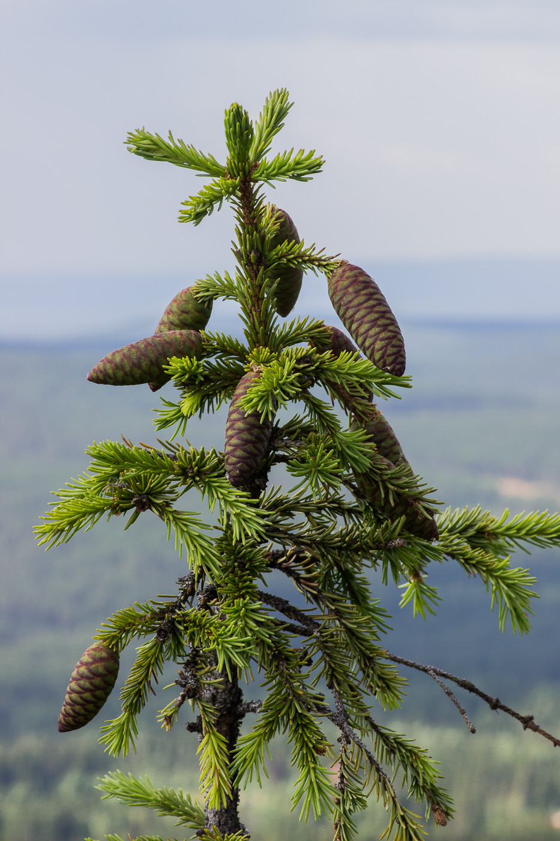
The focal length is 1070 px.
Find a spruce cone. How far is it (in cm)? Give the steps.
Position in the image: (245, 437)
Edge pixels: (241, 485), (249, 371)
Span in the image = √((249 − 241)² + (485 − 371)²) = 114 px
True span ≈ 7.0 cm
Depth = focal length × true span ÷ span in the image = 1070 × 7.0 ÷ 114 = 65.7 cm
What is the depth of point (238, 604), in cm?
68.9
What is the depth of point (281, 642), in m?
0.723
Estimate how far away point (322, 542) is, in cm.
77.2
